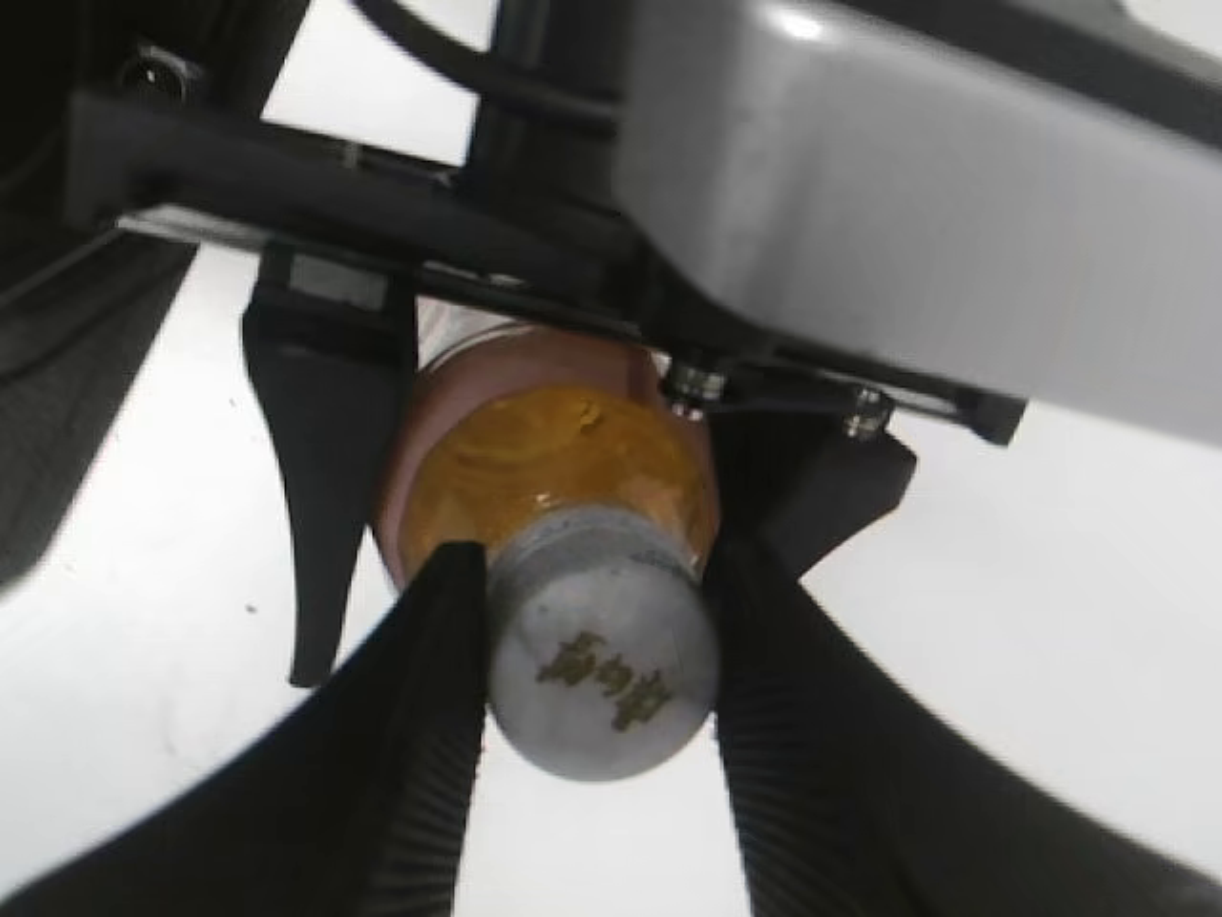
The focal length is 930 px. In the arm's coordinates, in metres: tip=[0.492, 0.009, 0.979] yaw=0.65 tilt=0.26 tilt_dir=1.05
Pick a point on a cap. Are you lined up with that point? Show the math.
Cap: pixel (602, 660)
Where the gripper would land: (606, 620)
Offset right in the picture ≈ -0.005 m
Offset up in the picture ≈ 0.004 m
Picture right, in the arm's axes = (cos(yaw), sin(yaw)) = (cos(0.65), sin(0.65)) = (0.796, 0.605)
Picture up, in the arm's axes = (-sin(yaw), cos(yaw)) = (-0.605, 0.796)
Move = offset right × picture right + offset up × picture up = -0.005 × (0.796, 0.605) + 0.004 × (-0.605, 0.796) = (-0.006, 0.000) m
Target = tip + move = (0.492, 0.009) + (-0.006, 0.000) = (0.486, 0.009) m
Length of the move = √((-0.006)² + 0.000²) = 0.006 m
Lined up (within 0.02 m)? 0.006 < 0.02, so yes
